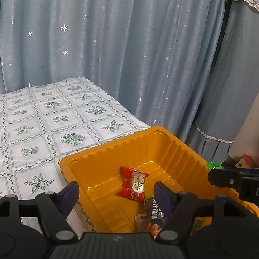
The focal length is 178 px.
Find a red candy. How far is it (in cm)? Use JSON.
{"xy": [133, 183], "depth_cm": 27.7}
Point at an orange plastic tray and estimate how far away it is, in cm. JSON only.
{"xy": [98, 155], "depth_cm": 28.3}
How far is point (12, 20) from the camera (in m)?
0.420
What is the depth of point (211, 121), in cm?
109.8
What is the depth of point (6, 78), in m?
0.539
